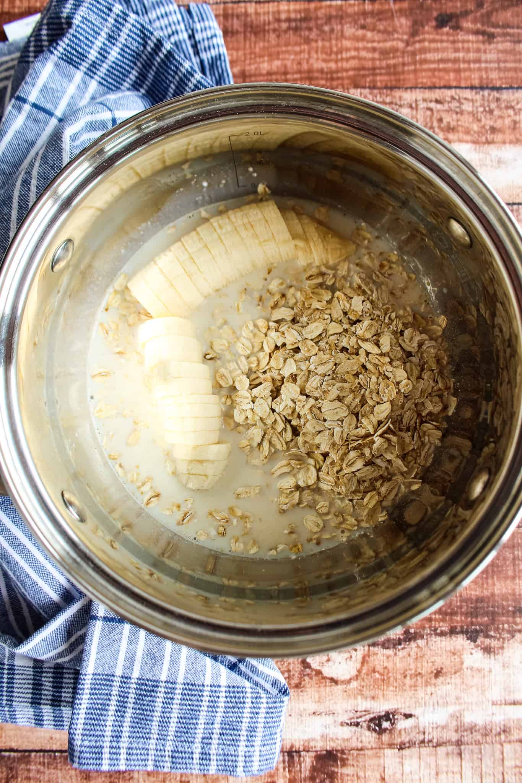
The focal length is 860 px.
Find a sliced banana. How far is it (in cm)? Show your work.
Location: (231, 255)
Endpoints: (130, 288), (321, 225)
Size in pixels = √((321 − 130)² + (288 − 225)²) = 201 px
Physical size ≈ 9.4 cm
Distance from the camera = focal length × physical size ÷ size in pixels = 860 × 9.4 ÷ 201 = 40.2 cm
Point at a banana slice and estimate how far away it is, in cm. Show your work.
Location: (248, 237)
Endpoints: (234, 209), (263, 268)
Size in pixels = √((263 − 234)² + (268 − 209)²) = 66 px
Physical size ≈ 3.1 cm
Distance from the camera = focal length × physical size ÷ size in pixels = 860 × 3.1 ÷ 66 = 40.4 cm
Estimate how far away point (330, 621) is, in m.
0.339
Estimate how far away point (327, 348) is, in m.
0.394
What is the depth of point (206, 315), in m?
0.402
